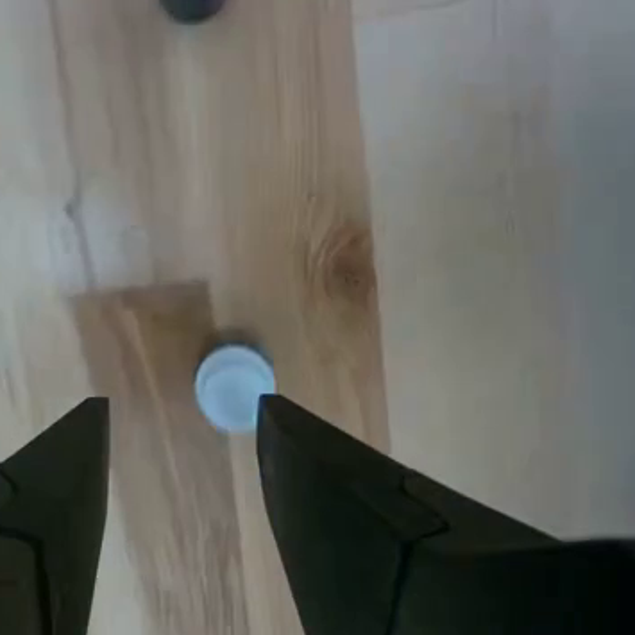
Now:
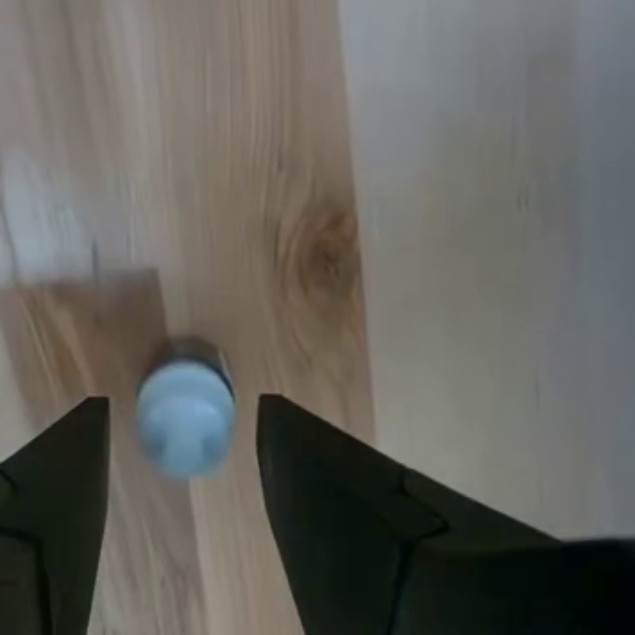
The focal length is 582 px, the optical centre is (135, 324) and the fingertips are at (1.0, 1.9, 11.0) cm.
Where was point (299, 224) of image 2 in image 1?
[324, 244]
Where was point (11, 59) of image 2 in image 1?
[92, 111]
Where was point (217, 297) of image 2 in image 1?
[256, 301]
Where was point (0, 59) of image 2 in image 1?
[84, 111]
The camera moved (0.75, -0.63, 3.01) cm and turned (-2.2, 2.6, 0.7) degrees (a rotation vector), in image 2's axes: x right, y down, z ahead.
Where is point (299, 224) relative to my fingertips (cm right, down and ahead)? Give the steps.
In image 1: (324, 244)
Lens distortion: small
Corrected for the turn = (324, 244) rotated by (2.2, -2.6, -0.7) degrees = (295, 220)
Parallax in x = 295 - 299 = -4 px, too small to triangulate
Depth by eye ≈ 12.9 cm
Right of the camera = (x - centre x) × depth / focal length = (299 - 135) × 12.9 / 582 = 3.6 cm
Down from the camera = (y - centre y) × depth / focal length = (224 - 324) × 12.9 / 582 = -2.2 cm
Offset = (right, down, depth) - fingertips = (3.6, -2.2, 12.9) - (1.0, 1.9, 11.0) = (2.6, -4.1, 1.9) cm
Is that point where the fingertips would close? no
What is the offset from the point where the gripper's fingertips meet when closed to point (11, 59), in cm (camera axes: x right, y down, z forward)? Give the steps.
In image 1: (92, 111)
Lens distortion: small
Corrected for the turn = (92, 111) rotated by (2.2, -2.6, -0.7) degrees = (62, 85)
Parallax in x = 62 - 11 = 51 px
Pixels from centre = 62 - 135 = -73 px
Depth = (focal length × move right - pixels from centre × move ahead) / parallax = (582 × 0.75 - (-73) × 3.01) / 51 = (436.5 - (-219.73)) / 51 = 656.23 / 51 = 12.9 cm
Right of the camera = (x - centre x) × depth / focal length = (11 - 135) × 12.9 / 582 = -2.7 cm
Down from the camera = (y - centre y) × depth / focal length = (59 - 324) × 12.9 / 582 = -5.9 cm
Offset = (right, down, depth) - fingertips = (-2.7, -5.9, 12.9) - (1.0, 1.9, 11.0) = (-3.7, -7.8, 1.9) cm
Is that point where the fingertips would close? no
